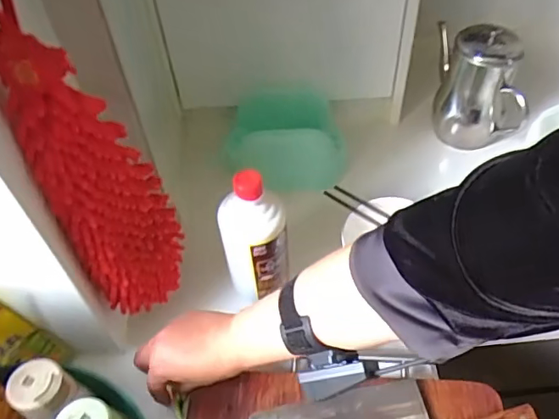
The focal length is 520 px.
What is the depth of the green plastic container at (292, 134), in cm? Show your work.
Endpoints: (224, 151), (346, 151)
Real span ≈ 19.3 cm
Span in the image = 346 - 224 = 122 px
Depth = focal length × real span / span in the image = 520 × 19.3 / 122 = 82.3 cm
